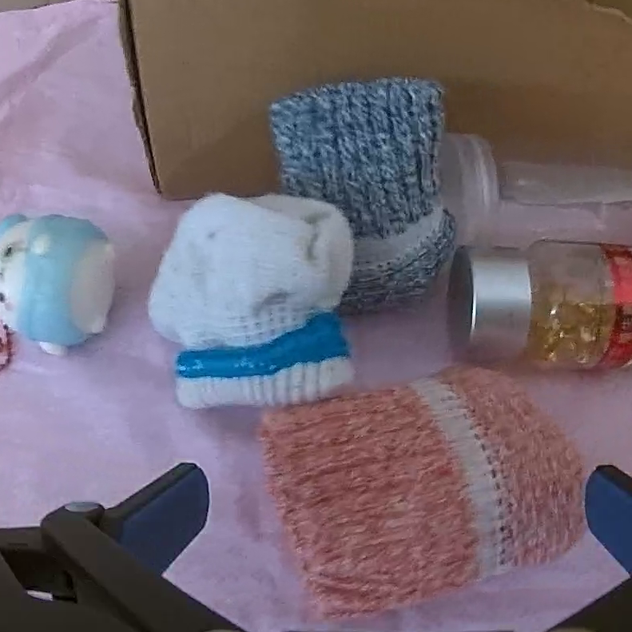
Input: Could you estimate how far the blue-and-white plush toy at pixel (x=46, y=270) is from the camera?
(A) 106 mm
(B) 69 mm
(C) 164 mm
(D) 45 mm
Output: C
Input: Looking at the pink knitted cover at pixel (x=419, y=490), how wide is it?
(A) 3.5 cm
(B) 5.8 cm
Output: B
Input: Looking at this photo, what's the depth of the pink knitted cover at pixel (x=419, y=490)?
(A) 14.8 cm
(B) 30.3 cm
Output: A
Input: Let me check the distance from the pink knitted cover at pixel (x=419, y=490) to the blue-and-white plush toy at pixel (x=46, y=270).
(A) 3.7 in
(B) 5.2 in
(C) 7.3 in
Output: B
